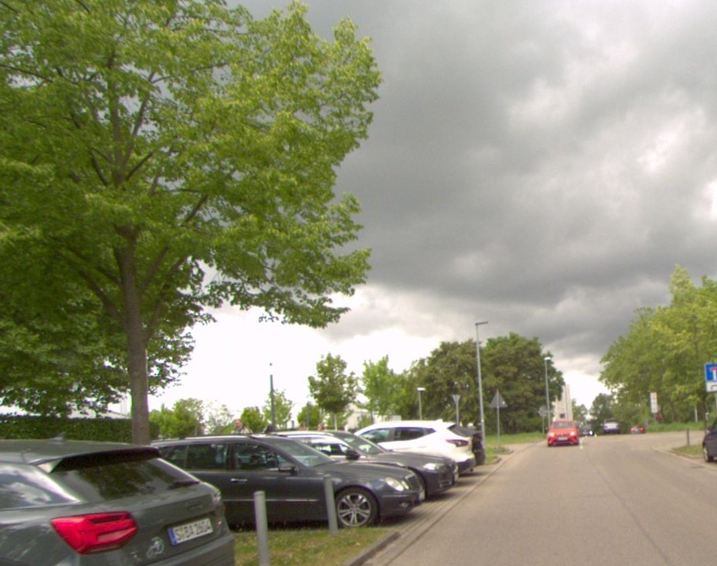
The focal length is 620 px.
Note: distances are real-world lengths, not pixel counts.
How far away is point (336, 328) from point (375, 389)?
33.3m

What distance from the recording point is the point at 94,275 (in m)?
8.13

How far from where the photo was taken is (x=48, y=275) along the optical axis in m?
8.45

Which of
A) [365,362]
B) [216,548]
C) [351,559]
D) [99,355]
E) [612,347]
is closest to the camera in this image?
[216,548]

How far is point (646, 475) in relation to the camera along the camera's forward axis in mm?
14356

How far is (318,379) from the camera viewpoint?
34.5 m

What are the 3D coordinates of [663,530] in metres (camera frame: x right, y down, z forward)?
(4.07, 3.29, 7.36)

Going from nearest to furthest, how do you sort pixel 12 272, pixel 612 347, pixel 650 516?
pixel 12 272, pixel 650 516, pixel 612 347

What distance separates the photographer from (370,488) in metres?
8.98

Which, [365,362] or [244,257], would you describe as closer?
[244,257]

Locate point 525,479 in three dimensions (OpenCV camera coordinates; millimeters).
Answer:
(4357, 5136, 15781)

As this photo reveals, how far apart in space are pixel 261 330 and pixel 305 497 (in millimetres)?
2415

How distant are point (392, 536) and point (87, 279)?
485cm

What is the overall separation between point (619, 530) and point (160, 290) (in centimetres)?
652

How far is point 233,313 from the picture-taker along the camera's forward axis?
370 inches

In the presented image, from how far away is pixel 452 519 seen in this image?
10.2m

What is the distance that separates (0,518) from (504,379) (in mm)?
54918

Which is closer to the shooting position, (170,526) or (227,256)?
(170,526)

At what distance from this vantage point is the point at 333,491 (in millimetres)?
9067

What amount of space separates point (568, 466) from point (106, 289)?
49.2 ft

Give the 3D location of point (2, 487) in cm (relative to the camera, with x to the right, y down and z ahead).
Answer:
(-194, 121, 421)

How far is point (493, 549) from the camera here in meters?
7.43

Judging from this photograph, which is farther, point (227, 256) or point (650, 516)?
point (650, 516)
